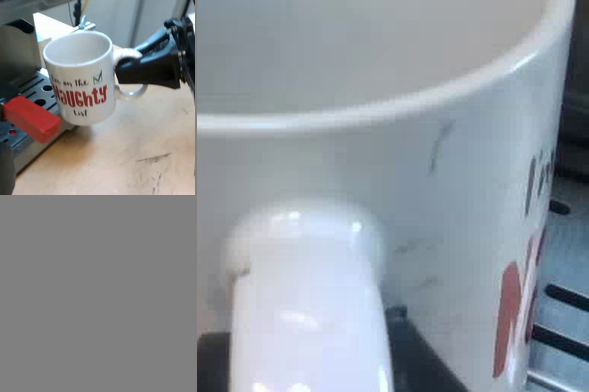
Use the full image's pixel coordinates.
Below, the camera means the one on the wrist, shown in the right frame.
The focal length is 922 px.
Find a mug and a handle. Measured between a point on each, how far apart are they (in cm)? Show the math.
Mug: pixel (290, 89), depth ≈ 17.8 cm
Handle: pixel (305, 362), depth ≈ 9.2 cm
Difference in the image plane ≈ 3.6 cm
Depth difference = 17.8 - 9.2 = 8.6 cm
Total distance = sqrt(difference in the image plane^2 + depth difference^2) = sqrt(3.6^2 + 8.6^2) = 9.3 cm
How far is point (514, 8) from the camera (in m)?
0.150
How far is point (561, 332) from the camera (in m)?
0.269
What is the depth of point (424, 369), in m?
0.093
